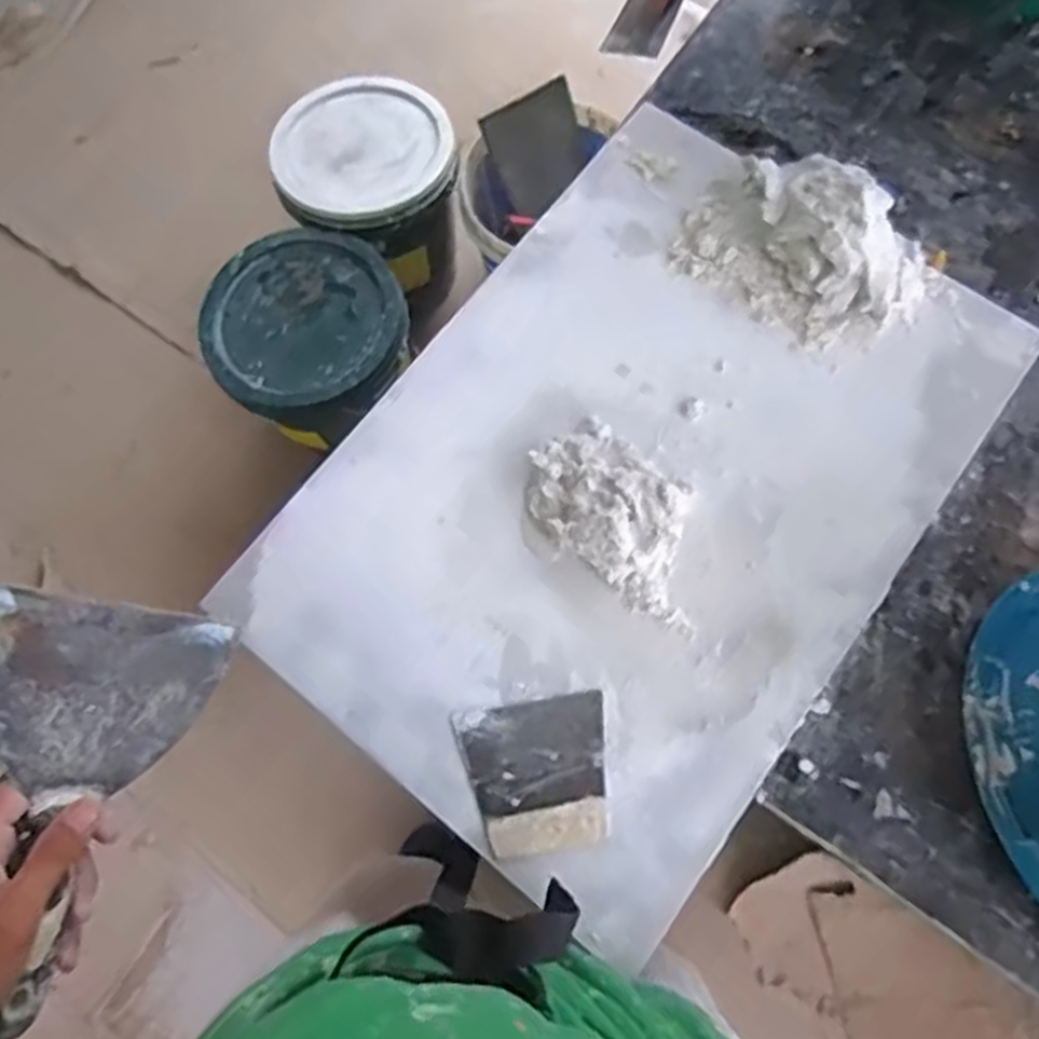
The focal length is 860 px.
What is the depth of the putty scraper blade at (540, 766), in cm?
61.3
